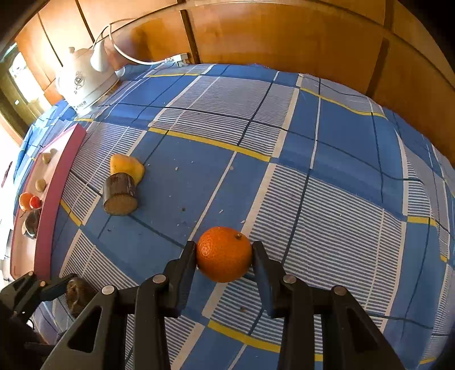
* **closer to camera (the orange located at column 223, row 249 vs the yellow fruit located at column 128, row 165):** orange
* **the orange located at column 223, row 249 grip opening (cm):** 3.6
